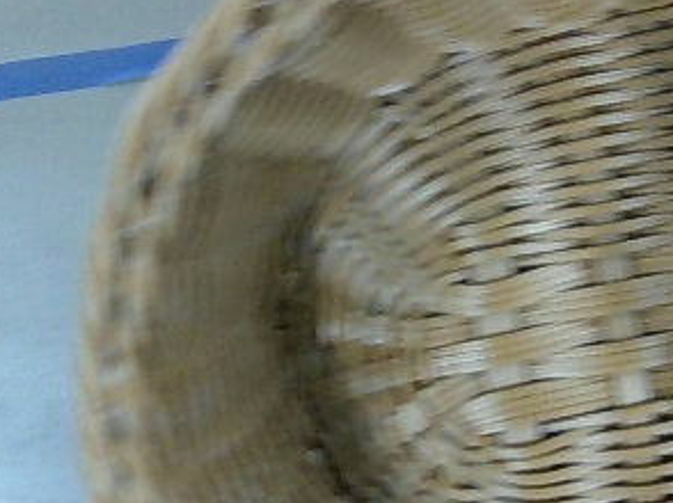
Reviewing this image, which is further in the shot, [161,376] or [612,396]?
[612,396]

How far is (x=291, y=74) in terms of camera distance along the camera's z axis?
0.760ft

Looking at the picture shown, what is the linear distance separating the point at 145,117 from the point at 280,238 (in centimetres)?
6.4

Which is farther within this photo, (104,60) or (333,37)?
(104,60)

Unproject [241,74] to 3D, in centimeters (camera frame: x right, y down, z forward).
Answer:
(-1.9, -3.6, 21.9)

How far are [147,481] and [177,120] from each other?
0.078m

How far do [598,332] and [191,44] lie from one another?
13.2 cm

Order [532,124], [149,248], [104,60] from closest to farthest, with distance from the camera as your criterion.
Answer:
[149,248] < [532,124] < [104,60]

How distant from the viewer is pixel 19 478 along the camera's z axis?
1.028 feet

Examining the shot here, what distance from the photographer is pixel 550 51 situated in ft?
0.878

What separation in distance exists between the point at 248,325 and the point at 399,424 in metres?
0.049

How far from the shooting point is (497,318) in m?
0.281

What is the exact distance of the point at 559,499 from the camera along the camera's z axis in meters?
0.286

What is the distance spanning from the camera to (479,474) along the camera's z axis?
0.287m

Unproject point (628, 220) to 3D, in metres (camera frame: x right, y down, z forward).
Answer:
(0.076, -0.008, 0.273)

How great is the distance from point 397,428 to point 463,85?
0.093 metres

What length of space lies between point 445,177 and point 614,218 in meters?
0.046

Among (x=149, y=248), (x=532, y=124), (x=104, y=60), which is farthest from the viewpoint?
(x=104, y=60)

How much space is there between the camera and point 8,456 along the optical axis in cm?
31.3

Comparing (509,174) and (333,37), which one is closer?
(333,37)

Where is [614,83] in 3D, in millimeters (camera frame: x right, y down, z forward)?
(72, -44, 269)

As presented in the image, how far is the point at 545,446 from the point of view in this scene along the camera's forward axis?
28.3cm

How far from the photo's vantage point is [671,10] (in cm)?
26.6
